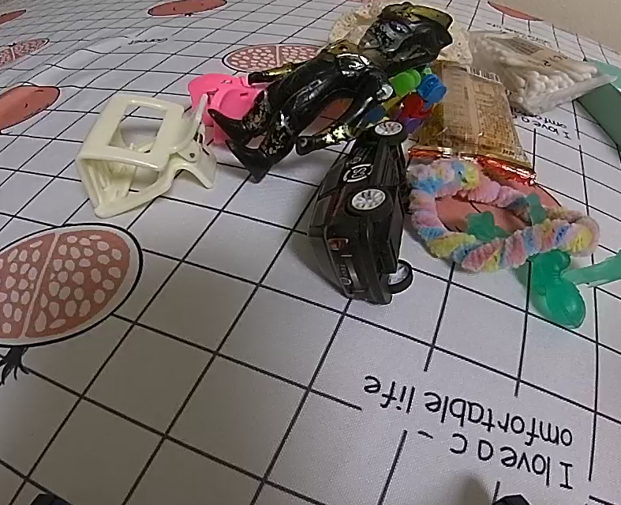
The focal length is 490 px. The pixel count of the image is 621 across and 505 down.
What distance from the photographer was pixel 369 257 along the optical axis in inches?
5.38

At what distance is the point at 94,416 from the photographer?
0.392 feet

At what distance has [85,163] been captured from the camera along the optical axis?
163 mm

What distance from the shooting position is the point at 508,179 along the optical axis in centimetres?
19.6

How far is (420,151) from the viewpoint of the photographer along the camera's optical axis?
0.198 meters

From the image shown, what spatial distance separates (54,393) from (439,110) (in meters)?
0.190

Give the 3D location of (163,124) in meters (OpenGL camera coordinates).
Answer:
(-0.057, 0.054, -0.186)

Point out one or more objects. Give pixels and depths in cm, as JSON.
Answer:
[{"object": "black toy car", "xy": [362, 230], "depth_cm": 13.4}]

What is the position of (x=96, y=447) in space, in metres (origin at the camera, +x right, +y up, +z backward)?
(-0.057, -0.050, -0.113)

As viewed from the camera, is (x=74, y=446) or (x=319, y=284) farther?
(x=319, y=284)

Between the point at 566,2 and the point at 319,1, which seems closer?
the point at 319,1

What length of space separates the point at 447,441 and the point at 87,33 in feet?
1.377

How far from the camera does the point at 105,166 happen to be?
0.548 feet

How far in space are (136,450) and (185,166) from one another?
0.362ft

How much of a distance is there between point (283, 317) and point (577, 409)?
0.097 metres

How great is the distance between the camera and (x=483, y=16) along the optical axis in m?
0.445

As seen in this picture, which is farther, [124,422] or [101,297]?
[101,297]

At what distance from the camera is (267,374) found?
13.3 centimetres
